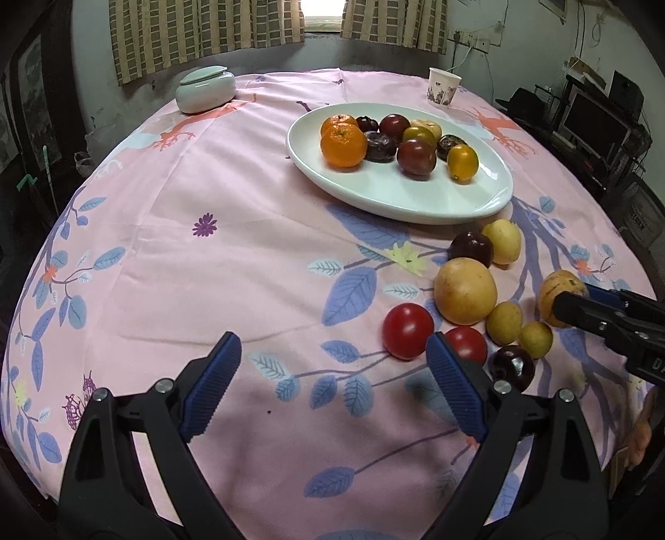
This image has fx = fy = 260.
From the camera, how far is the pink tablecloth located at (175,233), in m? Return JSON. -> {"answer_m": 0.200}
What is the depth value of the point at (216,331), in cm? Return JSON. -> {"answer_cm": 14.7}
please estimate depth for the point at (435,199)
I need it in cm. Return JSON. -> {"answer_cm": 22.7}
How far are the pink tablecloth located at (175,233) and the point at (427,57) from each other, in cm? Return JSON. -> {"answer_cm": 130.7}
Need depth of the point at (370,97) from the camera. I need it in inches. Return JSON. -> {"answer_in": 17.4}
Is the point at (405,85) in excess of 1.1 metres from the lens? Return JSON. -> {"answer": false}
